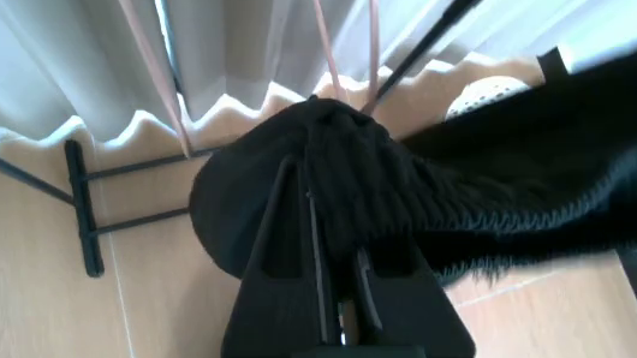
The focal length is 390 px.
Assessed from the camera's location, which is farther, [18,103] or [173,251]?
[173,251]

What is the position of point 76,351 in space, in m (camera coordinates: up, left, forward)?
(-0.461, 0.646, 1.002)

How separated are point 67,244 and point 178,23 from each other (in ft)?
2.43

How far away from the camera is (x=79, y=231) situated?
1.05 meters

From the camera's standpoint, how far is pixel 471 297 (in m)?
1.32

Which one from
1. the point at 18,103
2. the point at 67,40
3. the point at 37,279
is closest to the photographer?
the point at 67,40

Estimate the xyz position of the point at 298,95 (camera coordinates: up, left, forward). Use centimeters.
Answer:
(28.4, 7.0, 133.1)

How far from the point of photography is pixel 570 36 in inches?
57.19

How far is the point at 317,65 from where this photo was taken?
112.7cm

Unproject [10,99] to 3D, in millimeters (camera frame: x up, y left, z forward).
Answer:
(182, 700, 840)

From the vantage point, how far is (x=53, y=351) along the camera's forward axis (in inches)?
38.93

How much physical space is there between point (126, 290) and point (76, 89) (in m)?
0.56

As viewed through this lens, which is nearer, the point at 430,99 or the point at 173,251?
the point at 173,251

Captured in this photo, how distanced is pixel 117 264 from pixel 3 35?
657 mm

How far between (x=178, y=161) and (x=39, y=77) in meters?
0.45

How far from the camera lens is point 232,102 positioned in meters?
1.27

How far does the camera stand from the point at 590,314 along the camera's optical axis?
141.5 cm

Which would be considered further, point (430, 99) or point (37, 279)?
point (430, 99)

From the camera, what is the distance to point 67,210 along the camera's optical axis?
1.08 meters

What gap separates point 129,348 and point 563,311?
1.39 m

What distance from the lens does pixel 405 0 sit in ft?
3.15

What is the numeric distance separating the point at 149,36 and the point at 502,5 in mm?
974

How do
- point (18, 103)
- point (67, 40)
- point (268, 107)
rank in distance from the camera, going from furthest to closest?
point (268, 107), point (18, 103), point (67, 40)
